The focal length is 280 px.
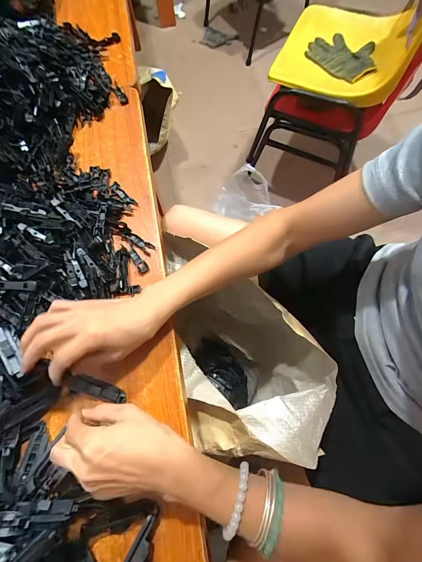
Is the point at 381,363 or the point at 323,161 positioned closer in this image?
the point at 381,363

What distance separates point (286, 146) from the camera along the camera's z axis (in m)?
0.955

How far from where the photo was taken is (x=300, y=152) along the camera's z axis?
95.8 cm

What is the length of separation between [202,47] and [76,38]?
1237mm

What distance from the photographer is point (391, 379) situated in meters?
0.345

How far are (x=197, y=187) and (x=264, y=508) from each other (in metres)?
1.147

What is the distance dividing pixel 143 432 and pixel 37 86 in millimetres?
485

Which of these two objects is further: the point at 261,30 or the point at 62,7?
the point at 261,30

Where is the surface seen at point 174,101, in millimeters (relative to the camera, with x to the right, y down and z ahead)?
(-173, -849, 1329)

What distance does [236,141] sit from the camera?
1.264 metres

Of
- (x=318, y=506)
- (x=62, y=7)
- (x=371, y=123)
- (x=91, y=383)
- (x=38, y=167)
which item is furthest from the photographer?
(x=371, y=123)

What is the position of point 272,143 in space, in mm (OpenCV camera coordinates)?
(208, -466, 954)

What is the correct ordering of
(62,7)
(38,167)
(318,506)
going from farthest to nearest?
(62,7), (38,167), (318,506)

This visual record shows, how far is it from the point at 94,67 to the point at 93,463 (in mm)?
599

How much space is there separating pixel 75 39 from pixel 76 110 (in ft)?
0.613

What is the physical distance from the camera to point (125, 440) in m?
0.243

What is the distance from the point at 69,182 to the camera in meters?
0.402

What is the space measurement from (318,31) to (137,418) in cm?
120.8

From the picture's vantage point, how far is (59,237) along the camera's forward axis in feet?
1.222

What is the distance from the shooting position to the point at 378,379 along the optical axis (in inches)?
14.31

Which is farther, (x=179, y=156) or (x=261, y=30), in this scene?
(x=261, y=30)

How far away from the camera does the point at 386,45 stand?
2.726 feet

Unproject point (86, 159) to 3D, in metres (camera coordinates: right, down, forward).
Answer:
(-0.200, -0.194, 0.450)
